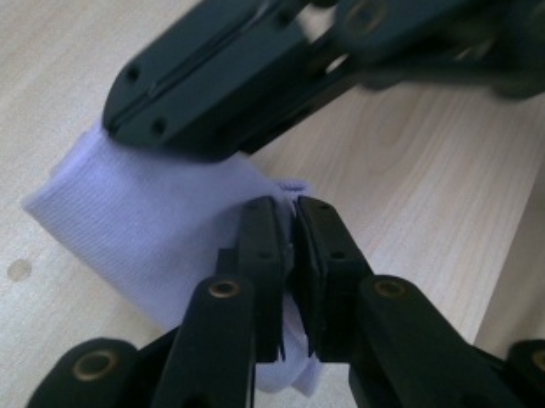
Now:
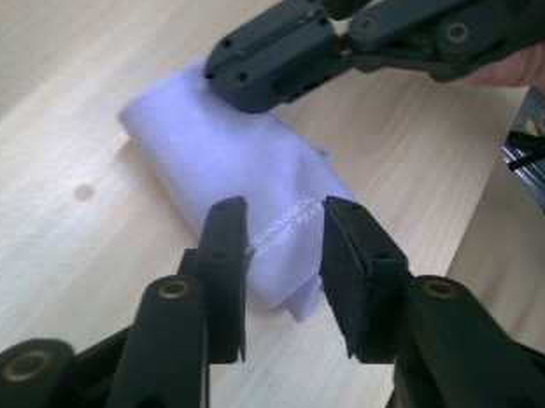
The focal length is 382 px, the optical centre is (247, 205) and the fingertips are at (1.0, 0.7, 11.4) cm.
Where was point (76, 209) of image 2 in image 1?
[11, 292]
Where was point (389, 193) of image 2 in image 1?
[408, 222]
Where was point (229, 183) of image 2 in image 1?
[186, 254]
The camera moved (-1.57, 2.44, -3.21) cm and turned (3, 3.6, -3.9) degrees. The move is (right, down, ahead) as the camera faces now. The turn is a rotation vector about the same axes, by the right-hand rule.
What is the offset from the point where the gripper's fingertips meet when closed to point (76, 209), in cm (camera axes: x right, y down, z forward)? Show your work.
Match in image 1: (11, 292)
Lens distortion: small
Without the rotation = (11, 292) rotated by (-3, -3.6, 3.9) degrees = (-33, 299)
Disparity in x = -33 - 76 = -109 px
Pixels from centre = -33 - 247 = -280 px
Depth = (focal length * move right - pixels from centre * move ahead) / disparity = (382 * (-1.57) - (-280) * (-3.21)) / (-109) = (-599.74 - 898.8) / (-109) = -1498.54 / (-109) = 13.7 cm
Right of the camera = (x - centre x) * depth / focal length = (76 - 247) * 13.7 / 382 = -6.1 cm
Down from the camera = (y - centre y) * depth / focal length = (209 - 205) * 13.7 / 382 = 0.1 cm
From the fingertips = (right, down, depth) - fingertips = (-6.1, 0.1, 13.7) - (1.0, 0.7, 11.4) = (-7.1, -0.6, 2.3) cm
Between the fingers? no
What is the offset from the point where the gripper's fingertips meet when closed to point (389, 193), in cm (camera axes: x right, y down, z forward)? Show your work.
Match in image 1: (408, 222)
Lens distortion: small
Without the rotation = (408, 222) rotated by (-3, -3.6, 3.9) degrees = (379, 251)
Disparity in y = 251 - 193 = 58 px
Pixels from centre = 251 - 205 = 46 px
Depth = (focal length * move down - pixels from centre * move ahead) / disparity = (382 * 2.44 - 46 * (-3.21)) / 58 = (932.08 - (-147.66)) / 58 = 1079.74 / 58 = 18.6 cm
Right of the camera = (x - centre x) * depth / focal length = (389 - 247) * 18.6 / 382 = 6.9 cm
Down from the camera = (y - centre y) * depth / focal length = (193 - 205) * 18.6 / 382 = -0.6 cm
From the fingertips = (right, down, depth) - fingertips = (6.9, -0.6, 18.6) - (1.0, 0.7, 11.4) = (5.9, -1.3, 7.2) cm
Between the fingers? no
